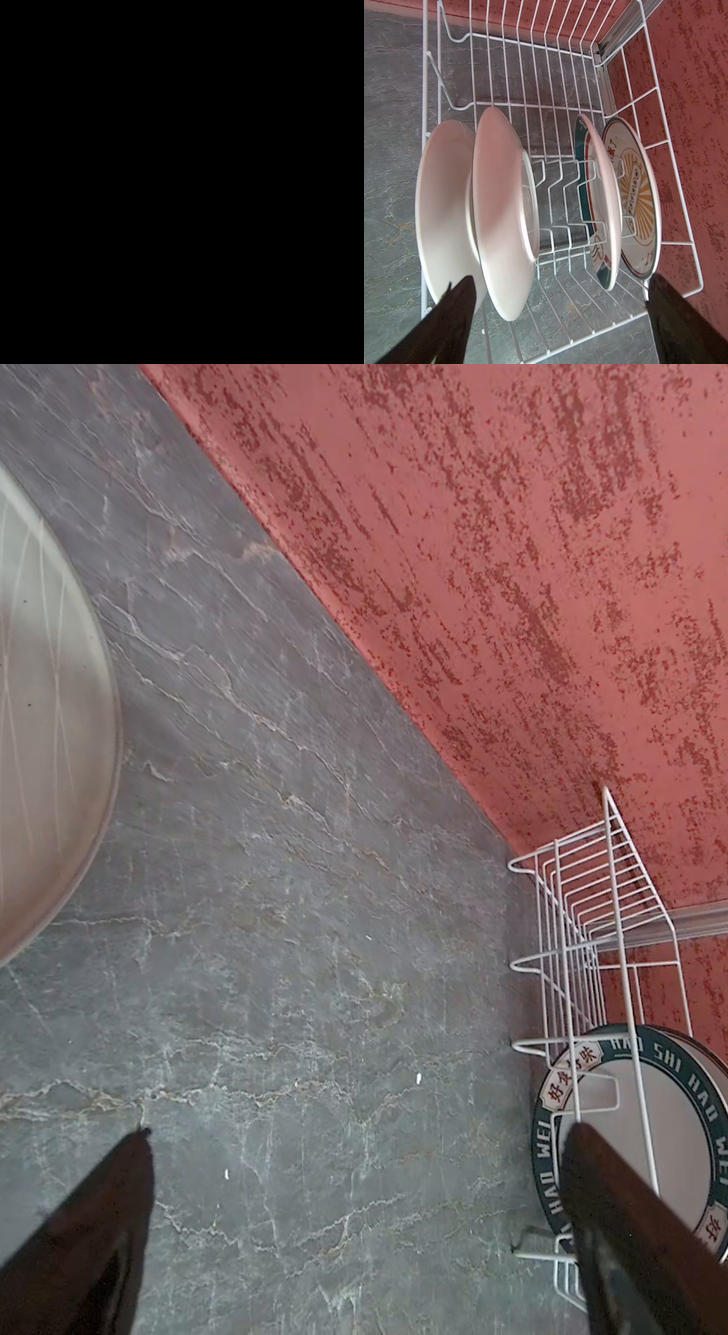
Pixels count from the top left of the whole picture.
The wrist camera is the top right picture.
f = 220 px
Question: Relative to my gripper, is the sunburst plate located at column 638, row 195 on the left or the right?
Answer: Right

Question: From the tips of the fingers, how far forward along the approach axis is the sunburst plate located at column 638, row 195?
Answer: 0.174 m

